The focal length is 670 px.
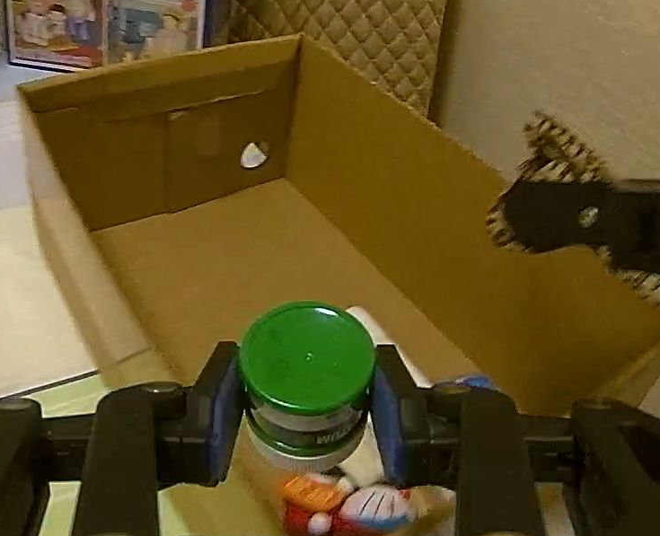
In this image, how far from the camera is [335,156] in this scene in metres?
0.483

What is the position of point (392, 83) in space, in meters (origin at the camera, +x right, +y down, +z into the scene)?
(0.087, -0.251, 0.895)

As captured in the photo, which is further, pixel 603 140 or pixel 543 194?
pixel 603 140

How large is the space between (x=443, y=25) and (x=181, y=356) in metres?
0.770

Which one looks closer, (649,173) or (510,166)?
(649,173)

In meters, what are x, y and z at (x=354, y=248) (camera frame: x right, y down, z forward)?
(0.018, -0.015, 0.499)

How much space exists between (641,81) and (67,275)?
2.272 feet

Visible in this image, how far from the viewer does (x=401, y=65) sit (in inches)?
34.95

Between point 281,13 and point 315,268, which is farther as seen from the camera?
point 281,13

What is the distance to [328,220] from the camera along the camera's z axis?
51.7 cm

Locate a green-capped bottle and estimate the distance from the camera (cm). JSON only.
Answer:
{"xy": [307, 375], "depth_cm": 13.6}

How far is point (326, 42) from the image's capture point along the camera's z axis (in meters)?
0.810

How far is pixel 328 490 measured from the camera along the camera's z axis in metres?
0.301

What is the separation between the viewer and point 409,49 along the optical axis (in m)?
0.879

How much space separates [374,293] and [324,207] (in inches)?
3.44

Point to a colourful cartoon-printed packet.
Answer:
(355, 510)

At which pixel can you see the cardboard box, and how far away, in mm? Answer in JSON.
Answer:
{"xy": [256, 128], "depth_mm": 495}

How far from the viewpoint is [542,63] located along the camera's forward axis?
0.856m

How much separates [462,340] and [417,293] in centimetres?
4.9

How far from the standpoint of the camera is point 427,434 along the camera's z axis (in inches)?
4.22
